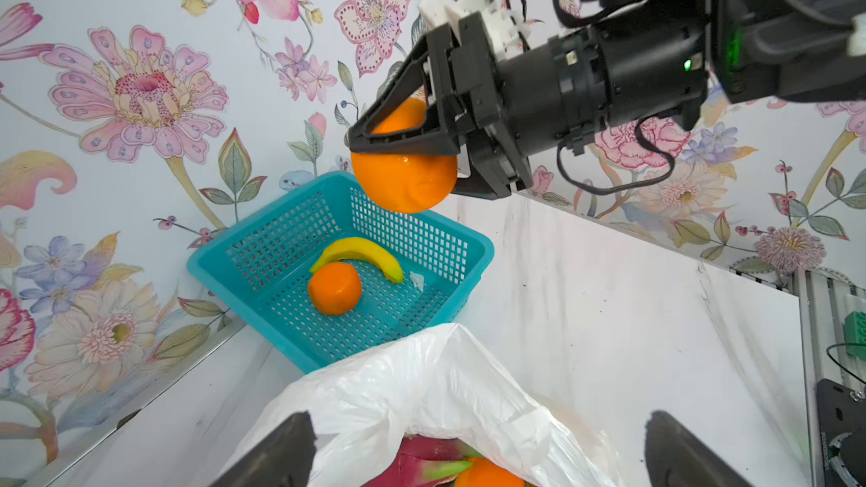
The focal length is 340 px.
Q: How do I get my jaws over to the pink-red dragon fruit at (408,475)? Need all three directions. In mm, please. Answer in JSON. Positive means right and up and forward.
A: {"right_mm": -62, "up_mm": -230, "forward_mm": 127}
